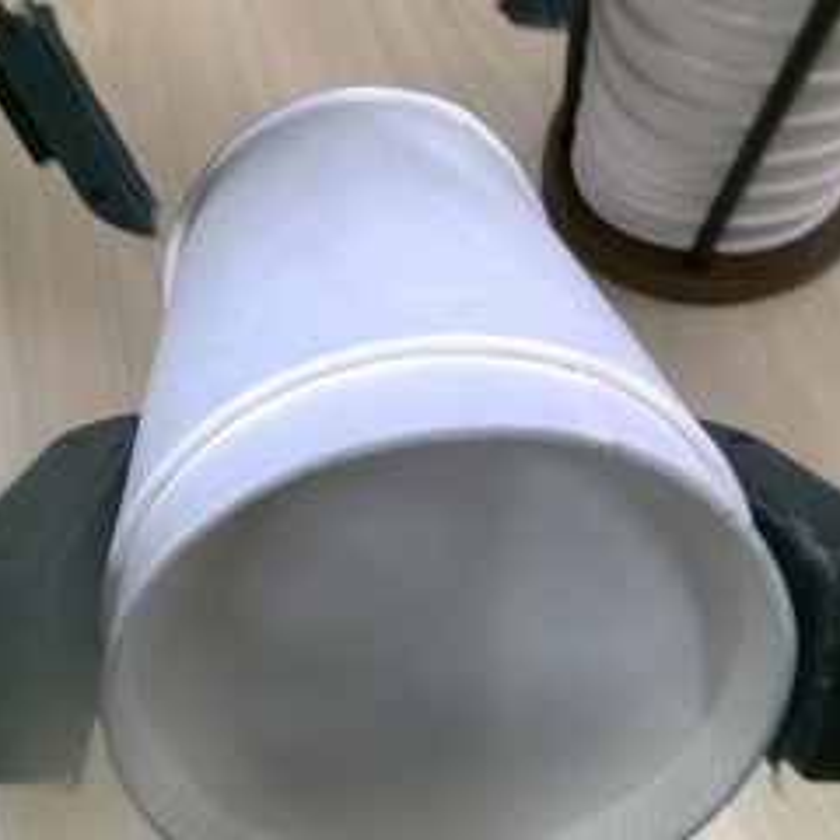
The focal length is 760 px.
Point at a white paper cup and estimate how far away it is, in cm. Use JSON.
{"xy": [449, 607], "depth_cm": 7.7}
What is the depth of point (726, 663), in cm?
7.5
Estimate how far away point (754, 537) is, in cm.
6.5
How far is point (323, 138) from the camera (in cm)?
11.2
